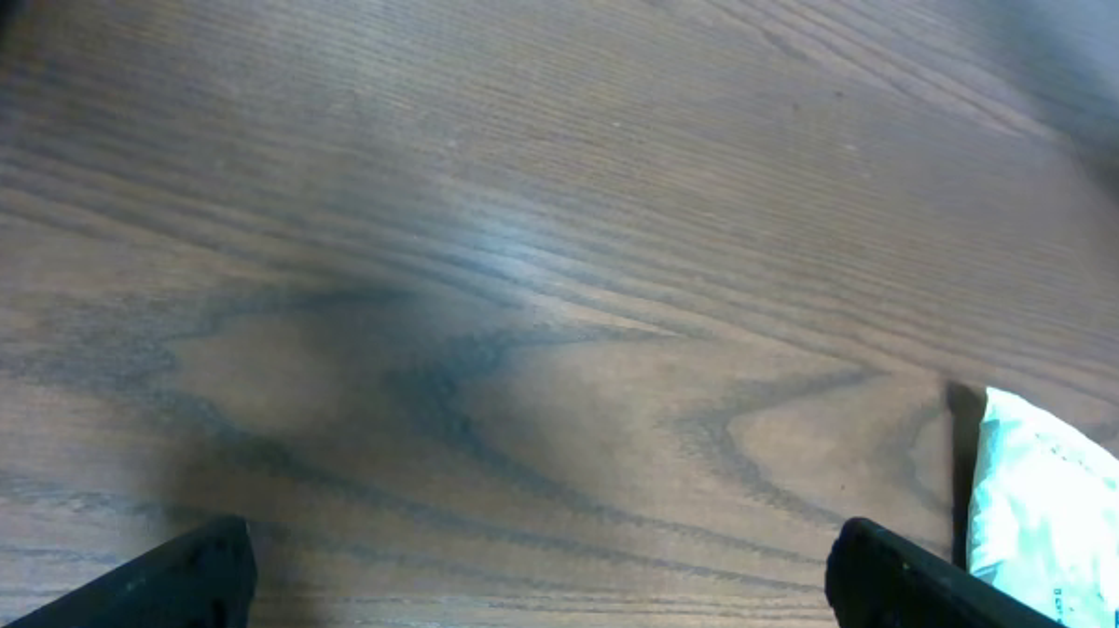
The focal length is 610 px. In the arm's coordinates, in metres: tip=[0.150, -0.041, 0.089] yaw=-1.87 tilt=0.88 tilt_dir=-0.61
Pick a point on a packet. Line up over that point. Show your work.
Packet: at (1049, 505)
Spot straight below the gripper: (416, 559)
Gap right in the picture: about 0.260 m
Gap up in the picture: about 0.023 m
Picture right, in the arm's axes = (cos(yaw), sin(yaw)) = (cos(-1.87), sin(-1.87)) = (-0.295, -0.956)
Picture up, in the arm's axes = (-sin(yaw), cos(yaw)) = (0.956, -0.295)
Move = gap right * picture right + gap up * picture up = 0.260 * (-0.295, -0.956) + 0.023 * (0.956, -0.295) = (-0.055, -0.255) m
Target = tip + move = (0.150, -0.041) + (-0.055, -0.255) = (0.095, -0.296) m
Distance to move = sqrt((-0.055)^2 + (-0.255)^2) = 0.261 m
Lined up before the move (within 0.02 m)? 0.261 >= 0.02, so no
